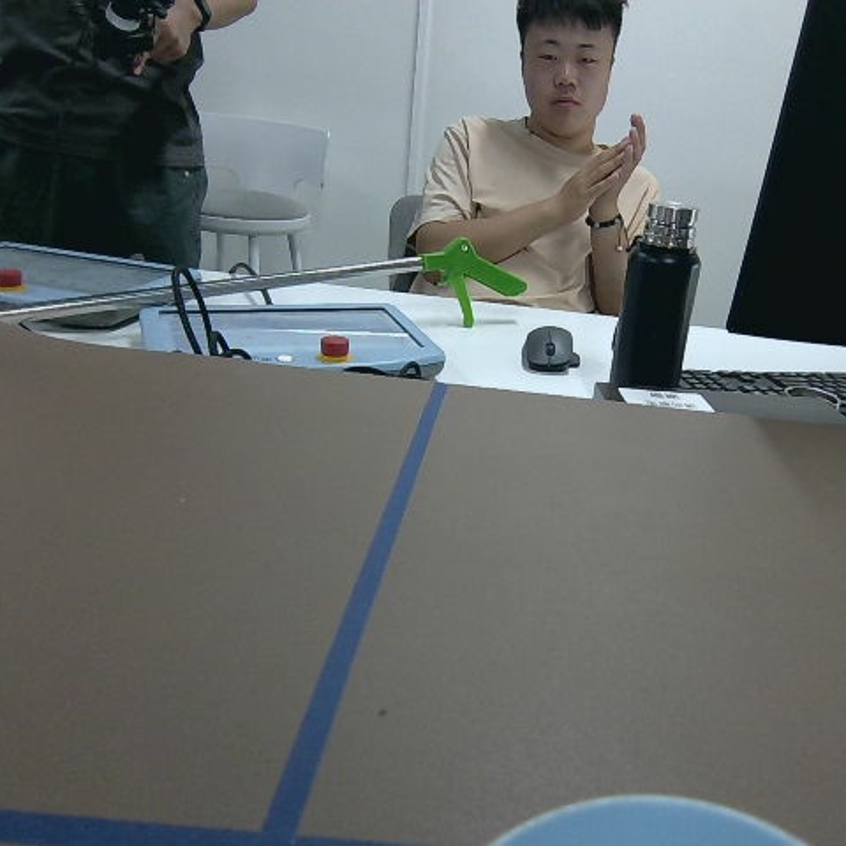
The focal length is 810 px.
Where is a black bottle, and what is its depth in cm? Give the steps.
Position in the image: (661, 274)
Edge pixels: (625, 290), (693, 302)
Apparent size = √((693 - 625)² + (302 - 290)²) = 69 px
Real size ≈ 6.5 cm
Depth = focal length · real size / apparent size = 810 · 6.5 / 69 = 76.3 cm
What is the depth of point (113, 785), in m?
0.241
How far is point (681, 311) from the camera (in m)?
0.771
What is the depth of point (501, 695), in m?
0.298
